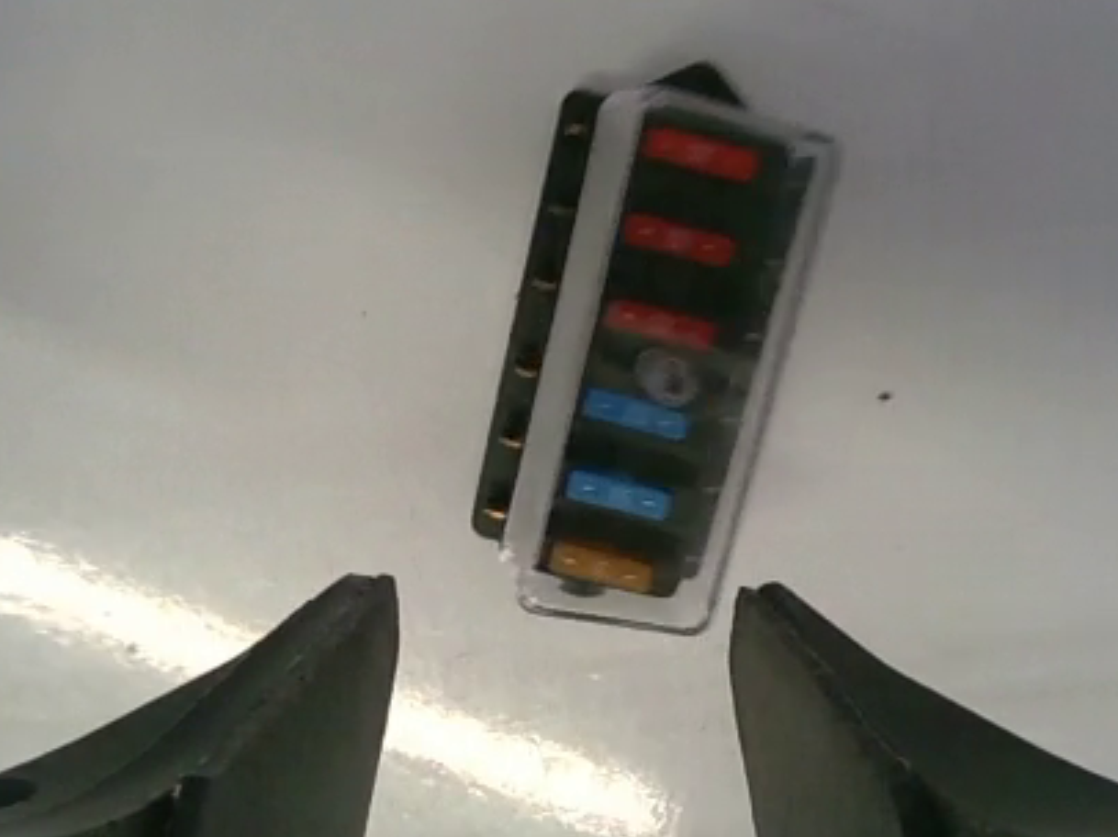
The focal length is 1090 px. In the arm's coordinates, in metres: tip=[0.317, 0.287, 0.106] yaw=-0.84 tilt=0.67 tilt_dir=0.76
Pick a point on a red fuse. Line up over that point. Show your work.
Red fuse: at (689, 150)
Going straight down, the gripper lands at: (563, 507)
Gap right in the image ≈ 0.023 m
Gap up in the image ≈ 0.064 m
Image right, in the arm's axes = (cos(yaw), sin(yaw)) = (cos(-0.84), sin(-0.84)) = (0.667, -0.745)
Image up, in the arm's axes = (-sin(yaw), cos(yaw)) = (0.745, 0.667)
Move = gap right · image right + gap up · image up = 0.023 · (0.667, -0.745) + 0.064 · (0.745, 0.667) = (0.063, 0.026) m
Goal = tip + move = (0.317, 0.287) + (0.063, 0.026) = (0.380, 0.313) m
Distance to move = √(0.063² + 0.026²) = 0.068 m
Lined up before the move (within 0.02 m)? 0.068 ≥ 0.02, so no
